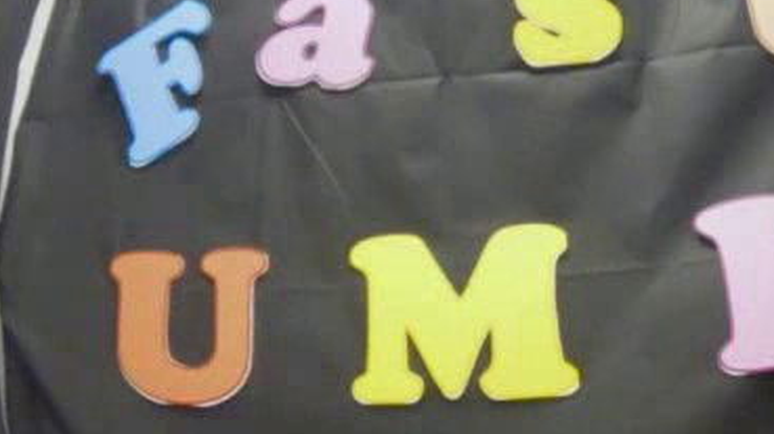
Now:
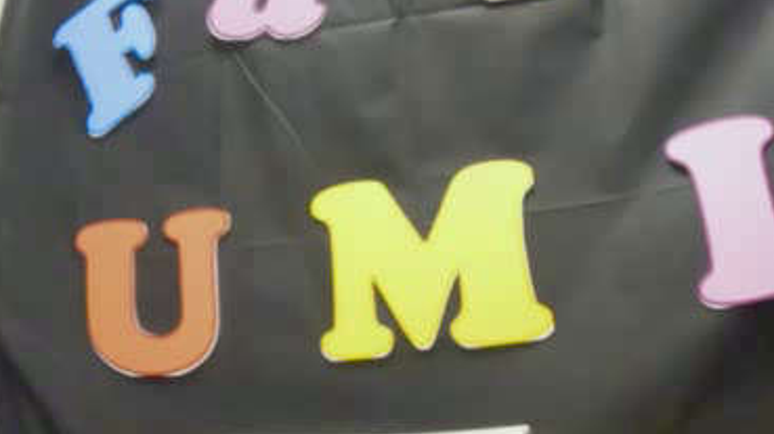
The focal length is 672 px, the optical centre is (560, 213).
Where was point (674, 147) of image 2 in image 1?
[702, 221]
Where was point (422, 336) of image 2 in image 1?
[452, 386]
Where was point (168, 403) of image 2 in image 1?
[196, 432]
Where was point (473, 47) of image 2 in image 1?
[515, 111]
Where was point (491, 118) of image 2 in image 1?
[530, 181]
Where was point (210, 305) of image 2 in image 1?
[244, 341]
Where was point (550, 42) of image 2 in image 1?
[590, 111]
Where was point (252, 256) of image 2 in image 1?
[288, 298]
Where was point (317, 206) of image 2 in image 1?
[355, 255]
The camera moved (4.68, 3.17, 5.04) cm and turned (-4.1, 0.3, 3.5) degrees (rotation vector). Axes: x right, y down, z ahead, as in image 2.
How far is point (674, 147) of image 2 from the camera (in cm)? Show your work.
In image 1: (702, 221)
Lens distortion: too large to triangulate
Estimated depth ≈ 93.7 cm
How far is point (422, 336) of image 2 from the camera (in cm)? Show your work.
In image 1: (452, 386)
Lens distortion: too large to triangulate
Estimated depth ≈ 92.2 cm
